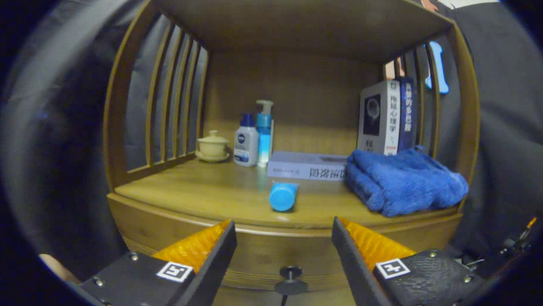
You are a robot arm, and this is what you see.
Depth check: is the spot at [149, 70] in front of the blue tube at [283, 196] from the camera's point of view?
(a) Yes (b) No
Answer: b
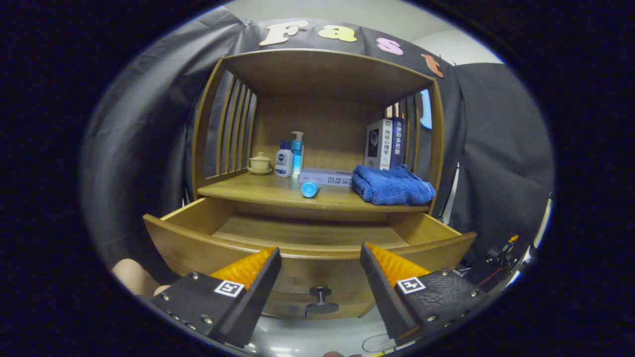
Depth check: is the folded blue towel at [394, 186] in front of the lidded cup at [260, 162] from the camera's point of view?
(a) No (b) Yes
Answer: b
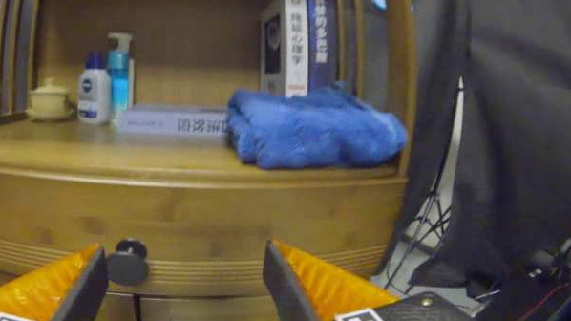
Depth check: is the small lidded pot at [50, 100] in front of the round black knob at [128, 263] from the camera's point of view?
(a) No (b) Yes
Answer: a
